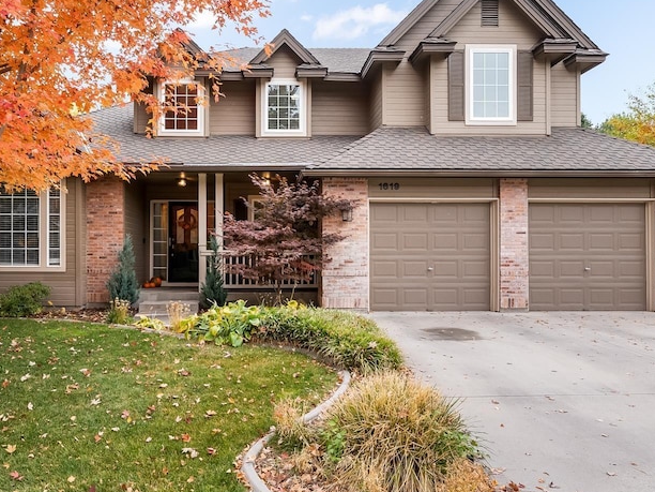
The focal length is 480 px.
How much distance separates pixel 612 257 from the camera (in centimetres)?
1174

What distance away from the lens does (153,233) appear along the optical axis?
13.2m

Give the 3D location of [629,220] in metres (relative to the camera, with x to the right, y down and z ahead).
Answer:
(6.75, -0.58, 11.78)

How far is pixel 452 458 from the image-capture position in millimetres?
3706

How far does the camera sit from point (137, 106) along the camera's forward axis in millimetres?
12251

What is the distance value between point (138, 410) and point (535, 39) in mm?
12784

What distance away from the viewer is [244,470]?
143 inches

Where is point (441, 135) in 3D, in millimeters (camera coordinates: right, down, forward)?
(2779, -2760, 12516)

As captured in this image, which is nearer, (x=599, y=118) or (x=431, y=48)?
(x=431, y=48)

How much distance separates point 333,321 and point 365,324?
54 cm

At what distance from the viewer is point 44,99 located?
5.10 metres

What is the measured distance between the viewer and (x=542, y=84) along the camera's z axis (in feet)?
42.3

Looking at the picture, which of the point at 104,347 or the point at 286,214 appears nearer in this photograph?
the point at 104,347

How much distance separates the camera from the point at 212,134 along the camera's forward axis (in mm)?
13059

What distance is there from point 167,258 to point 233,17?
27.1ft

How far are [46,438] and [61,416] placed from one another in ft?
1.56

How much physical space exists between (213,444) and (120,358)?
302cm

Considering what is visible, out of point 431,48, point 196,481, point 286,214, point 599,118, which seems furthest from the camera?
point 599,118

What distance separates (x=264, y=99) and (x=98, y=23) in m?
8.05

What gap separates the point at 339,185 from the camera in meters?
10.8

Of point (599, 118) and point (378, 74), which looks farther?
point (599, 118)

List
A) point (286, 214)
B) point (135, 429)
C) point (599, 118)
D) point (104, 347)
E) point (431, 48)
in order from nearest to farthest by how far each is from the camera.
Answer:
point (135, 429) → point (104, 347) → point (286, 214) → point (431, 48) → point (599, 118)

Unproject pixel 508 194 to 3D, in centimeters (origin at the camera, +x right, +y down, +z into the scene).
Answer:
(397, -115, 1132)
